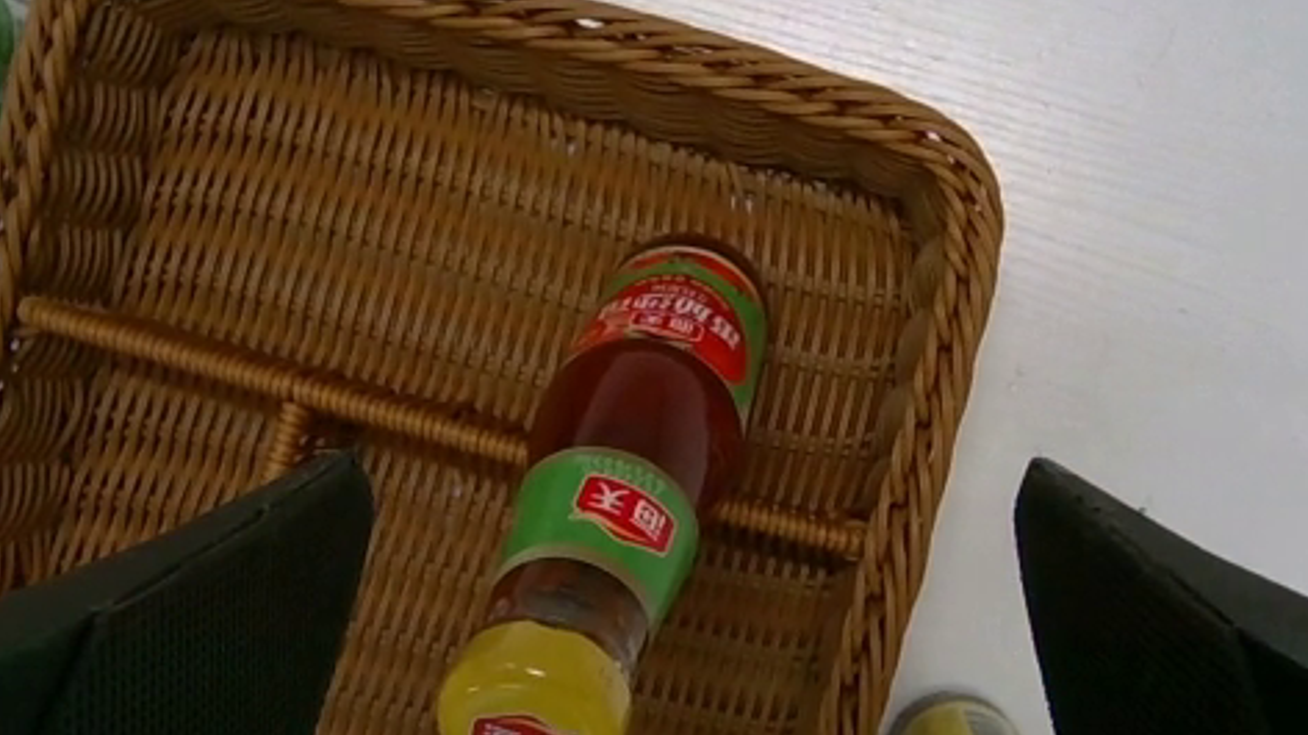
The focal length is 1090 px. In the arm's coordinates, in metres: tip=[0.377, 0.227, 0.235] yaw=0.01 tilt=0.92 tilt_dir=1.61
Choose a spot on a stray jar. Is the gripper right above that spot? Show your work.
Stray jar: pixel (638, 431)
Spot straight below the gripper: (731, 442)
Error right in the image ~ -0.020 m
Error up in the image ~ 0.003 m
Image right, in the arm's axes = (cos(yaw), sin(yaw)) = (cos(0.01), sin(0.01)) = (1.000, 0.010)
Image up, in the arm's axes = (-sin(yaw), cos(yaw)) = (-0.010, 1.000)
Move = error right * image right + error up * image up = -0.020 * (1.000, 0.010) + 0.003 * (-0.010, 1.000) = (-0.020, 0.003) m
Goal = tip + move = (0.377, 0.227) + (-0.020, 0.003) = (0.357, 0.230) m
Distance to move = sqrt((-0.020)**2 + 0.003**2) = 0.02022 m
Lined up (within 0.02 m)? 0.02022 >= 0.02, so no
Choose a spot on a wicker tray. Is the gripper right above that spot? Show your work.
Wicker tray: pixel (320, 189)
Spot straight below the gripper: (731, 442)
Error right in the image ~ -0.146 m
Error up in the image ~ 0.080 m
Image right, in the arm's axes = (cos(yaw), sin(yaw)) = (cos(0.01), sin(0.01)) = (1.000, 0.010)
Image up, in the arm's axes = (-sin(yaw), cos(yaw)) = (-0.010, 1.000)
Move = error right * image right + error up * image up = -0.146 * (1.000, 0.010) + 0.080 * (-0.010, 1.000) = (-0.147, 0.079) m
Goal = tip + move = (0.377, 0.227) + (-0.147, 0.079) = (0.230, 0.306) m
Distance to move = sqrt((-0.147)**2 + 0.079**2) = 0.167 m
Lined up (within 0.02 m)? 0.167 >= 0.02, so no
